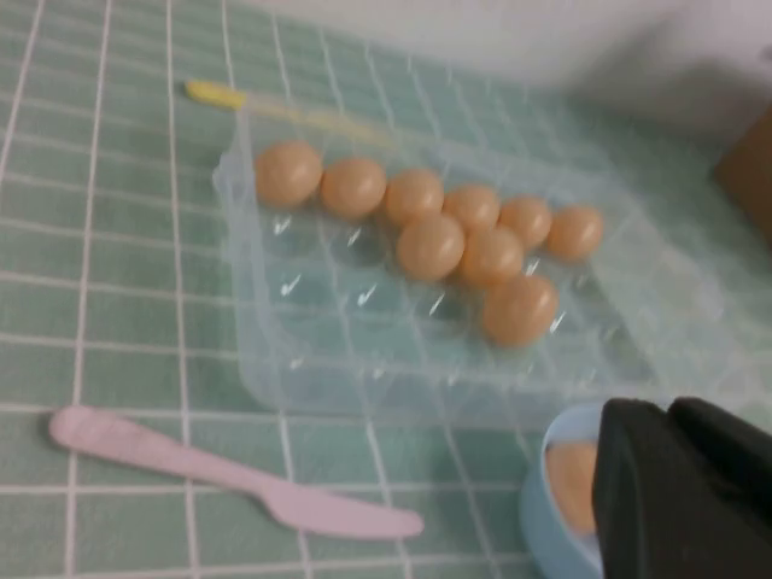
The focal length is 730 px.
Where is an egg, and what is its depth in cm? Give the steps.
Pixel: (287, 169)
Edge pixels: (288, 141), (288, 206)
Size in pixels = 206 - 141 = 65 px
Physical size ~ 4.2 cm
Distance from the camera = focal length * physical size / size in pixels = 730 * 4.2 / 65 = 47.2 cm
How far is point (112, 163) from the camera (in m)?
0.45
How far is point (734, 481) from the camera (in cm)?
8.7
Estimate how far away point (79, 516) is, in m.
0.29
